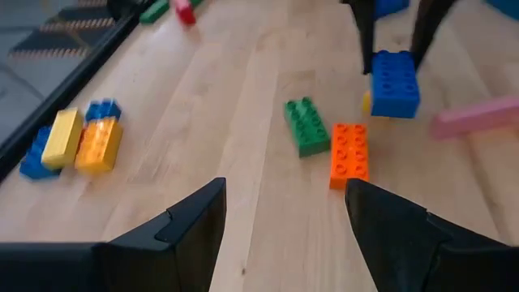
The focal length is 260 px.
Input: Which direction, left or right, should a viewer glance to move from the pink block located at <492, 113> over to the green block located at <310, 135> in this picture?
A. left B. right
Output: A.
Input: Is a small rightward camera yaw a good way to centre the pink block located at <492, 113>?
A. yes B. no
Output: A.
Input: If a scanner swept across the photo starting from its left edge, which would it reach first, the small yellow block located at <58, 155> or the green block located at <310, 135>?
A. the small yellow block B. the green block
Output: A.
